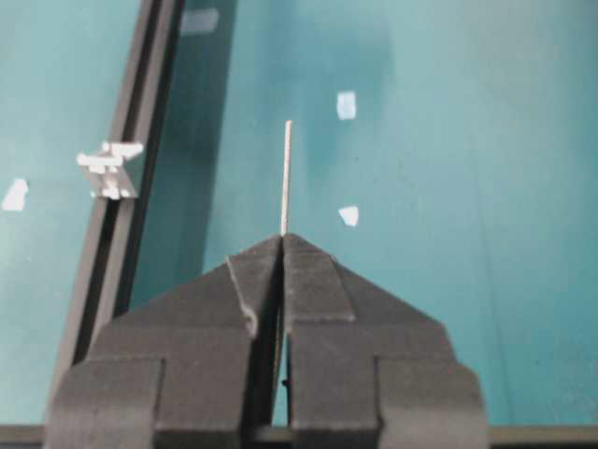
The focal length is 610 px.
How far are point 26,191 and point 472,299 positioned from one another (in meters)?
0.241

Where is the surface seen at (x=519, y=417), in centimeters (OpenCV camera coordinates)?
(10.0, 8.2, 27.0)

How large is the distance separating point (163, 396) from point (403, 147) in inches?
11.35

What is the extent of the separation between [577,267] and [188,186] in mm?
206

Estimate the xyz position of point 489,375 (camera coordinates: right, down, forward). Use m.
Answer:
(0.089, 0.066, 0.279)

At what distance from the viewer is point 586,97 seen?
0.354m

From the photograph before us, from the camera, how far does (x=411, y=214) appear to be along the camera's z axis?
0.319m

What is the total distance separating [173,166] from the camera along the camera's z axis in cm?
33.5

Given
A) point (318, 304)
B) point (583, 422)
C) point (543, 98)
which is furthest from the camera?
point (543, 98)

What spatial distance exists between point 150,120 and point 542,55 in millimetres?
238

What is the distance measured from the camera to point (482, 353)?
0.284 metres

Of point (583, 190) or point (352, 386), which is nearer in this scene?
point (352, 386)

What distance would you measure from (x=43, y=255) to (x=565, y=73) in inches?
12.38

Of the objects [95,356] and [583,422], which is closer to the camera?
[95,356]

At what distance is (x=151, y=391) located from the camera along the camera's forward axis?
0.070 meters

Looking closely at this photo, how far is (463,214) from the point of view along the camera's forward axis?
1.046 feet

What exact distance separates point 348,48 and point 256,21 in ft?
0.204

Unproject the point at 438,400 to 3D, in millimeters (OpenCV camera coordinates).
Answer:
(17, 19, 70)

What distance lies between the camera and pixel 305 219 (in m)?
0.319

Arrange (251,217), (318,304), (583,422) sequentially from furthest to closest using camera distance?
(251,217) → (583,422) → (318,304)

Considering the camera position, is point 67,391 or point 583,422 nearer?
point 67,391

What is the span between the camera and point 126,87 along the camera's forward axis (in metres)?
0.313

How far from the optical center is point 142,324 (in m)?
0.082
